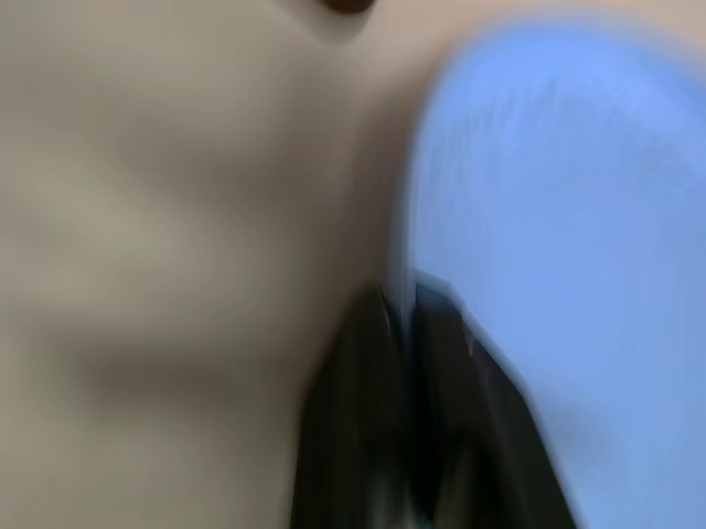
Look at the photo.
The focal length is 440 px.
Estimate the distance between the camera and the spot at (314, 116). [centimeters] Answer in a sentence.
I'd estimate 11.5 cm.
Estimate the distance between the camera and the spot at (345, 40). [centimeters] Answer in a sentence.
I'd estimate 12.3 cm.
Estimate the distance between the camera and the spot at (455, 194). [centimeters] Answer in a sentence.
I'd estimate 11.5 cm.
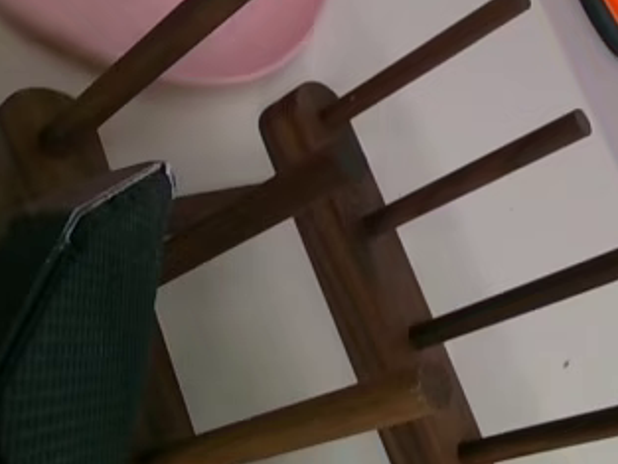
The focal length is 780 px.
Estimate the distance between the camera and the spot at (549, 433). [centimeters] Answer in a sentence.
I'd estimate 21.9 cm.
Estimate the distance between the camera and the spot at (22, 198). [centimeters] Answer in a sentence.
I'd estimate 17.4 cm.
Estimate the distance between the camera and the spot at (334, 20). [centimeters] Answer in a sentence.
I'd estimate 29.3 cm.
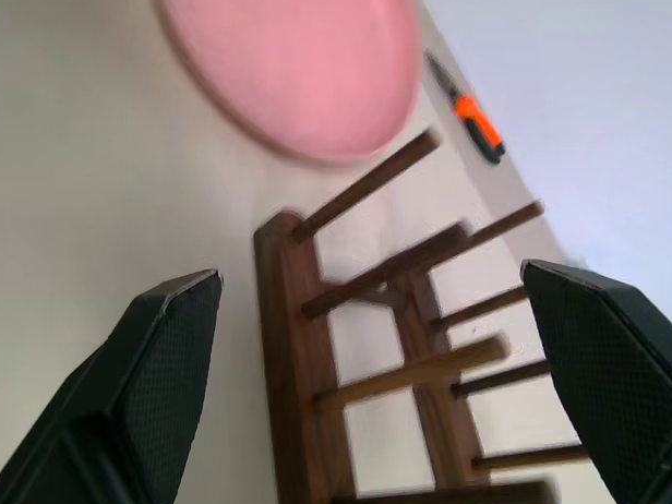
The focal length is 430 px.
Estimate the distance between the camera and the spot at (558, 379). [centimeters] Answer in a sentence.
I'd estimate 8.9 cm.
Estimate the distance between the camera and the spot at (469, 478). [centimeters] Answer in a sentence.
I'd estimate 22.1 cm.
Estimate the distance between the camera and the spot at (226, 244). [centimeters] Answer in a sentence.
I'd estimate 18.8 cm.
